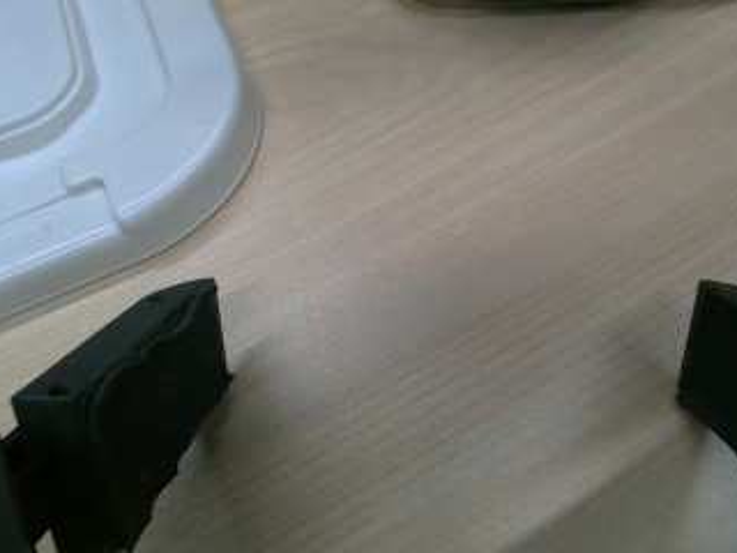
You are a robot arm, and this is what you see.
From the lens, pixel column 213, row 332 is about 86 millimeters away.
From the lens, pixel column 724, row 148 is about 119 millimeters away.
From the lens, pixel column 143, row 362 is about 68 millimeters away.
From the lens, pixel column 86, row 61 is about 132 millimeters away.
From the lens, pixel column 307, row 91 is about 136 millimeters away.
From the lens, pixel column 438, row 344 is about 103 millimeters away.
